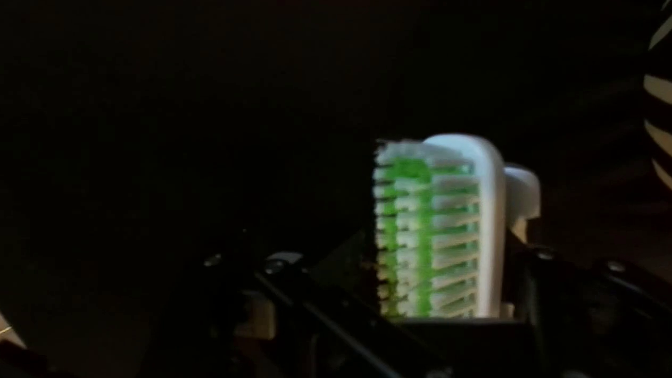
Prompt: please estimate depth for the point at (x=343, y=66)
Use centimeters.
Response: 14.6 cm

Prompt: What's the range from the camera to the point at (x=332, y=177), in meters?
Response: 0.150 m

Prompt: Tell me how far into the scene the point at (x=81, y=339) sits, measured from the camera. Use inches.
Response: 5.1 in

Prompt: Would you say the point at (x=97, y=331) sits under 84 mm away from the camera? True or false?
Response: false

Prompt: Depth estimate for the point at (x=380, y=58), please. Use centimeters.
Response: 15.0 cm

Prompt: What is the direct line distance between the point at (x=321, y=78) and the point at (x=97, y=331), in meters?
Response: 0.116 m

